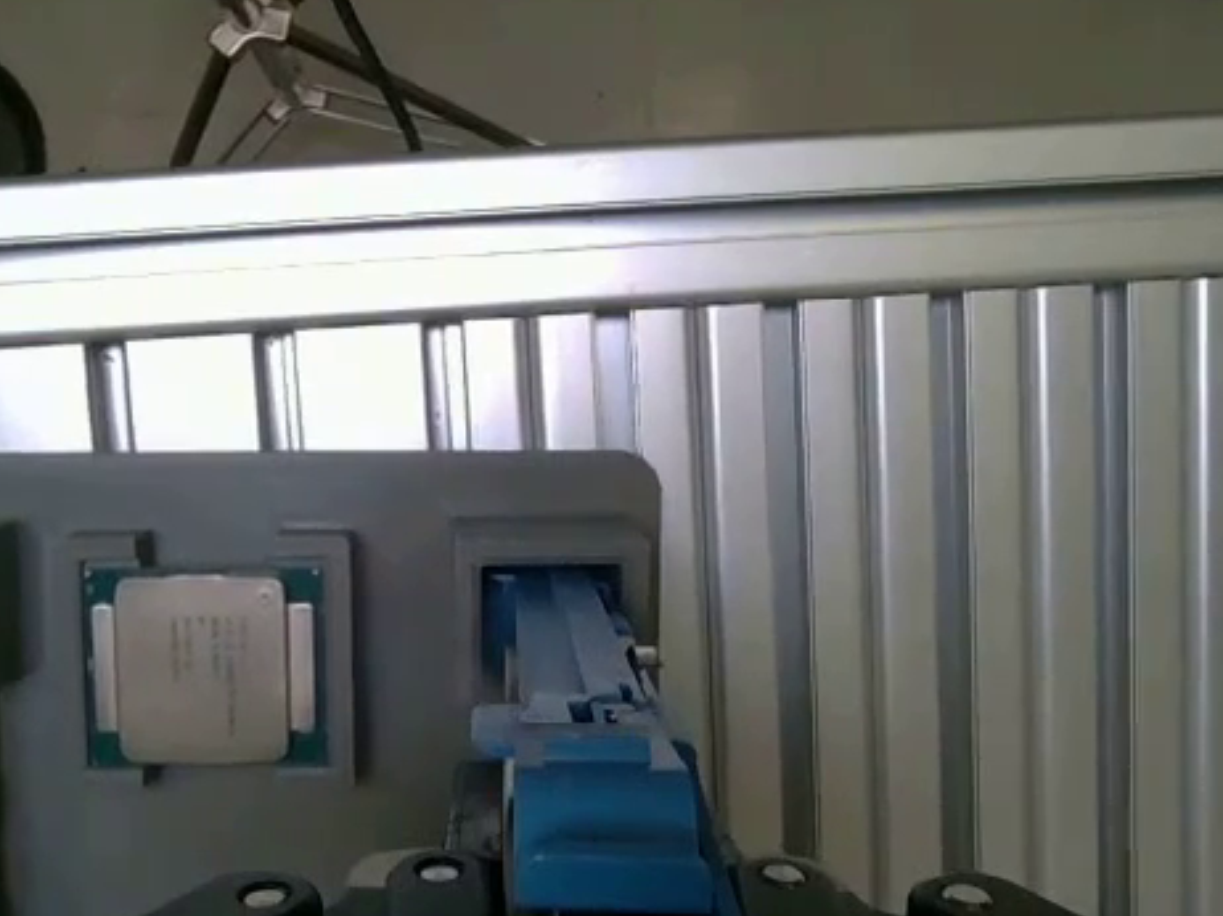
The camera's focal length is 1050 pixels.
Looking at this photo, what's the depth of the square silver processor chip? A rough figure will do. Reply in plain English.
In camera coordinates, the square silver processor chip has a depth of 0.23 m.

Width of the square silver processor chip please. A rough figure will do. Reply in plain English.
The breadth of the square silver processor chip is about 0.04 m.

